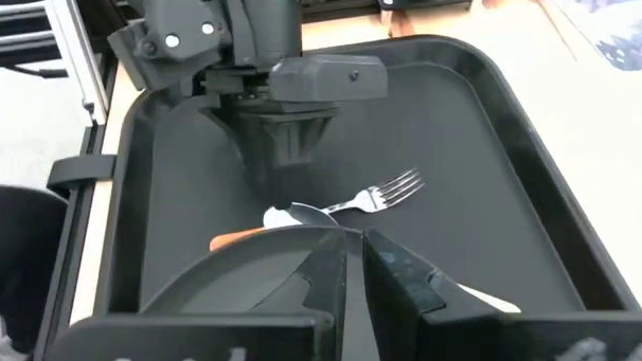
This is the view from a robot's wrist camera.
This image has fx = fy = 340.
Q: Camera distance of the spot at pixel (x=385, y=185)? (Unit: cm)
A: 29.4 cm
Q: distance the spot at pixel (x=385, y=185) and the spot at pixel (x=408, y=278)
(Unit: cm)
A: 22.7 cm
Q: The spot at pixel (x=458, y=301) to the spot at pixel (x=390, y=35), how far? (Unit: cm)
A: 38.0 cm
